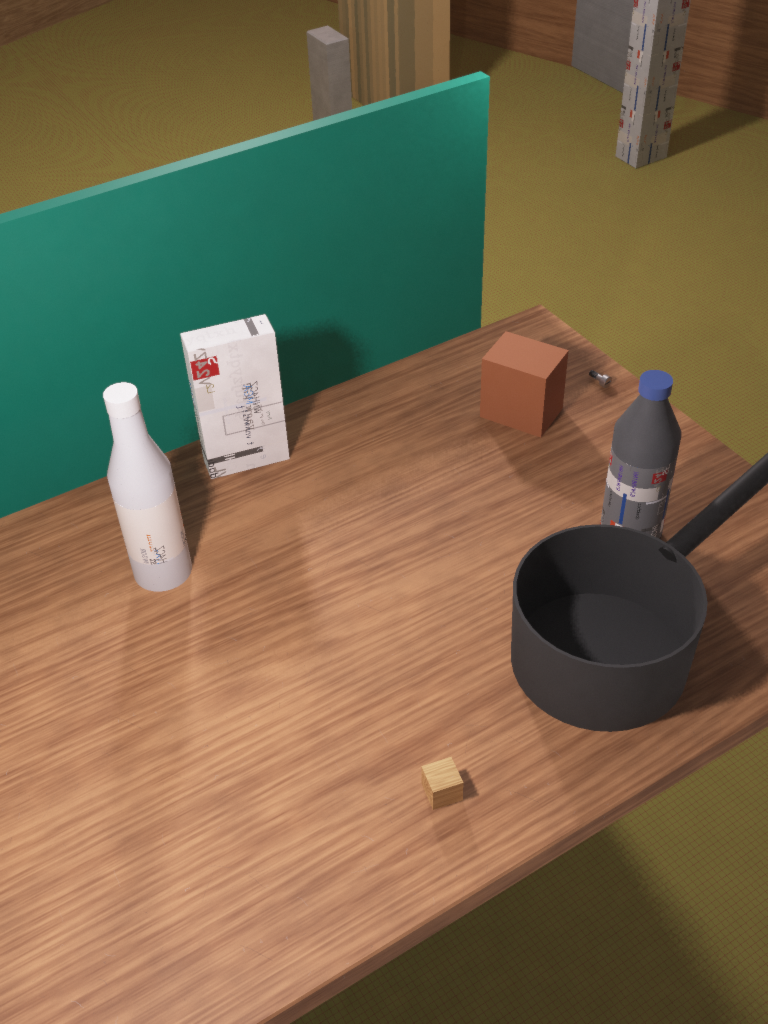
Measured from the camera, the bottle @ (643, 459) is 1.07 m away.
The distance between the lens and the box @ (236, 395) is 1.20 m.
The image puts the pot @ (614, 616) at a depth of 1.10 m.
In camera coordinates, the point at (546, 672) has a depth of 0.99 m.
In terms of distance to the camera, between the point at (238, 397) and the point at (548, 123) the larger belongs to the point at (548, 123).
The segment joining the bottle @ (643, 459) and the point at (681, 234) has a length of 2.27 m.
The camera is separated from the point at (490, 313) by 2.90 m.
Between the point at (508, 366) and the point at (681, 234), the one that comes first in depth is the point at (508, 366).
